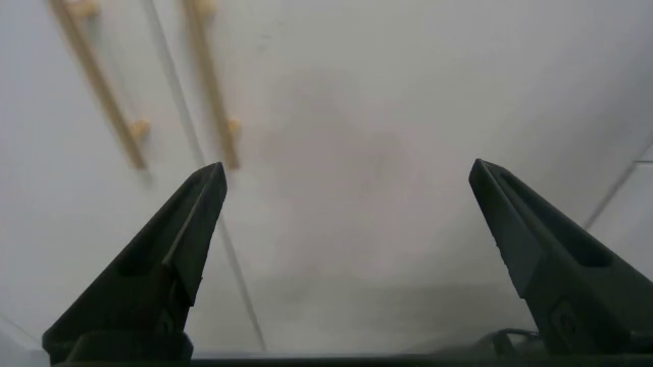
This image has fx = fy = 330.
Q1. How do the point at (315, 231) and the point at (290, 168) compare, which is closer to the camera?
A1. The point at (290, 168).

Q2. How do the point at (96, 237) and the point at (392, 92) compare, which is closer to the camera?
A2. The point at (392, 92).

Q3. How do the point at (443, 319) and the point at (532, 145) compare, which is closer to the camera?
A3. The point at (532, 145).

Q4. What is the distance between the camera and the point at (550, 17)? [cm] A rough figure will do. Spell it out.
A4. Twenty-one centimetres.

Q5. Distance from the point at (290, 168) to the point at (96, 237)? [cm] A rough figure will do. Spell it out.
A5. Twenty-four centimetres.

